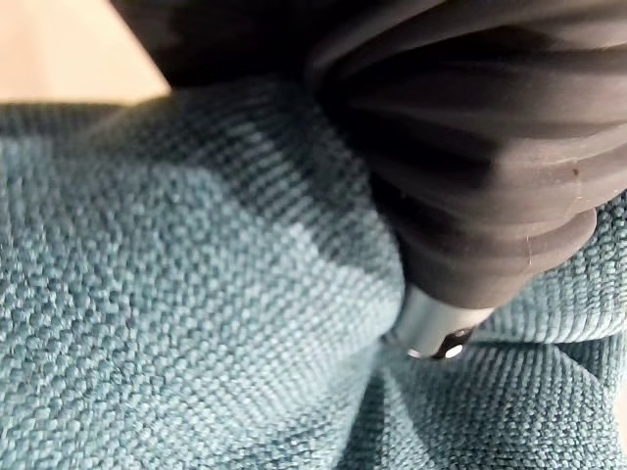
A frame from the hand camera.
what is distance of point [280, 304] to the camera
In centimetres, please. Answer in JSON. Answer: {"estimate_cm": 6.6}
How far is point [485, 392] from point [265, 128] in centimetres? Answer in JSON. Answer: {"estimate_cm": 8.7}
Range to point [265, 128] in centimetres? Answer in JSON. Answer: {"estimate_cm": 6.6}
Is point [388, 392] at a shallower depth than point [150, 335]? Answer in JSON. Answer: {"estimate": false}
Find the distance between point [534, 422] and the camera. In centimetres, please. Answer in JSON. Answer: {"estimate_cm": 7.7}
Taking 10 centimeters as the threshold, is point [316, 323] beyond it from the camera? Answer in JSON. Answer: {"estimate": false}
What's the depth to point [485, 392] in centimetres? Answer in JSON. Answer: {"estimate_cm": 8.3}
